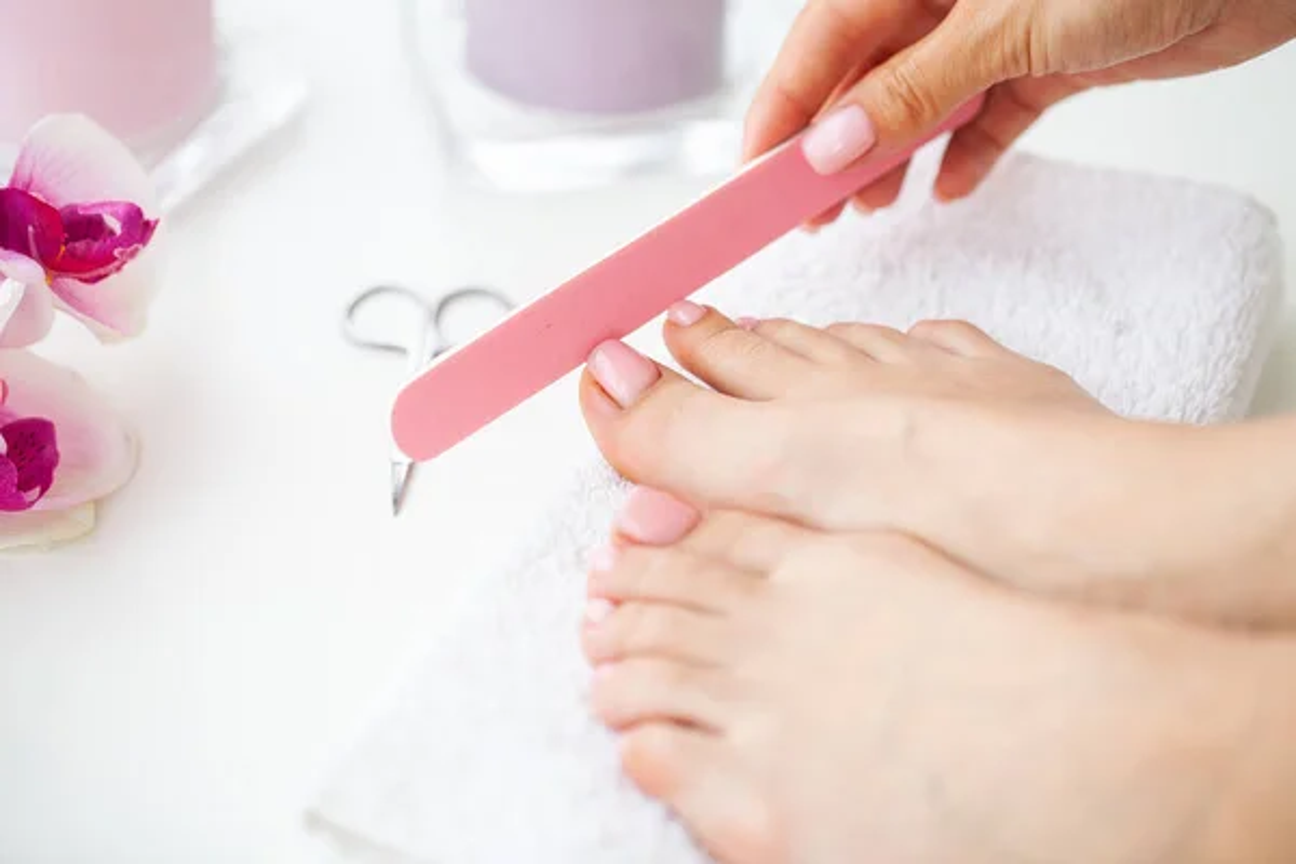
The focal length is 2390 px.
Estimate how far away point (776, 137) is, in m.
0.68
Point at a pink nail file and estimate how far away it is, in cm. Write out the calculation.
Pixel: (625, 294)
Edges: (396, 433), (979, 100)
Apparent size = sqrt((979 - 396)^2 + (433 - 100)^2) = 671 px
Physical size: about 18.1 cm
Depth = focal length * physical size / apparent size = 2390 * 18.1 / 671 = 64.5 cm
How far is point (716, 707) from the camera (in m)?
0.58
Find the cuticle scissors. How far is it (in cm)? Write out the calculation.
Pixel: (417, 348)
Edges: (392, 510), (424, 297)
Apparent size = sqrt((424 - 392)^2 + (510 - 297)^2) = 215 px
Physical size: about 6.2 cm
Depth = focal length * physical size / apparent size = 2390 * 6.2 / 215 = 68.9 cm
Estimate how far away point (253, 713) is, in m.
0.60
